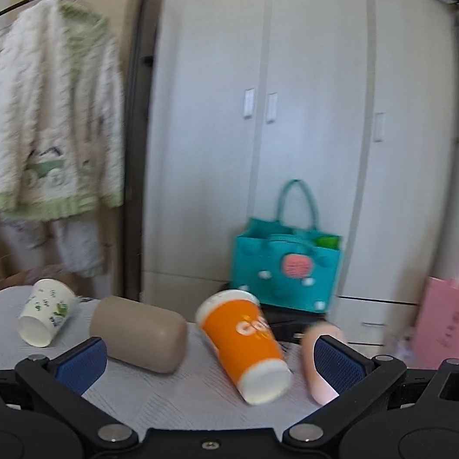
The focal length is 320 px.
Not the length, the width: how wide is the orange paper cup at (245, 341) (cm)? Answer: 7.0 cm
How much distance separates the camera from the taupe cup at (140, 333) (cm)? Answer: 35.2 cm
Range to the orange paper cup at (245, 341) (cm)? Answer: 35.2 cm
